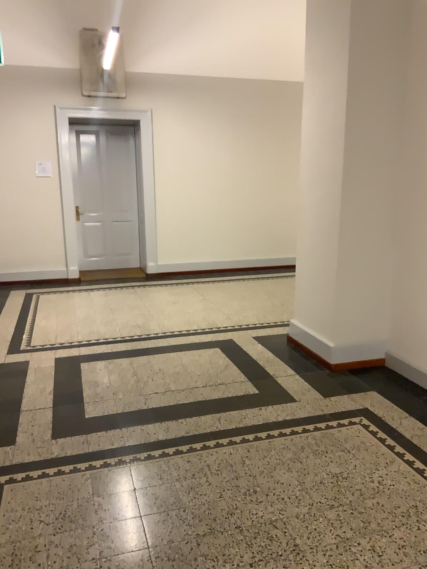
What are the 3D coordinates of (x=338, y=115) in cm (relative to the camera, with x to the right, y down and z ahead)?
(93, -121, 352)

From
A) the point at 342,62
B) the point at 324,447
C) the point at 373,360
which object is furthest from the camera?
the point at 373,360

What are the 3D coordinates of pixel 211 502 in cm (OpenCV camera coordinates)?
(-1, 105, 223)

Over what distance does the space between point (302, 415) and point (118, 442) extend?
1158 mm

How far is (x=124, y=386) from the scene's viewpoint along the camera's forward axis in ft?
11.3

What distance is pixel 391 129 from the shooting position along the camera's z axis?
11.6ft

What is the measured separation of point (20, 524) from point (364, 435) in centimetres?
189

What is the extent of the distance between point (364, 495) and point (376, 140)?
244cm

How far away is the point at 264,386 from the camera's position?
3.45 metres

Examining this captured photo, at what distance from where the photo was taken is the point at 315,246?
3.94 metres

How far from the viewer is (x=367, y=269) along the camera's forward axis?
12.1ft

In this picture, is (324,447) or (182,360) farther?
(182,360)

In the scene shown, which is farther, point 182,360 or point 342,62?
point 182,360

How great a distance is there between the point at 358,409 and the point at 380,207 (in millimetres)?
1533

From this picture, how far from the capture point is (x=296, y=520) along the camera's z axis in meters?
2.12

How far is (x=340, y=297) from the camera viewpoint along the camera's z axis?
3.68 metres

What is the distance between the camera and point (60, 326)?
15.8 feet

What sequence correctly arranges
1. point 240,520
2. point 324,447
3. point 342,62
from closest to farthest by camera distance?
1. point 240,520
2. point 324,447
3. point 342,62

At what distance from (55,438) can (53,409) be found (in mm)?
369

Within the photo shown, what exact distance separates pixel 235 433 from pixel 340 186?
76.8 inches

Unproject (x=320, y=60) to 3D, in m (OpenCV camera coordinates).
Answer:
(0.81, -1.64, 3.57)

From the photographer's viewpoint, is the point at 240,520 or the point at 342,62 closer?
the point at 240,520

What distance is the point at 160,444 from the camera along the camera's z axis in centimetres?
271
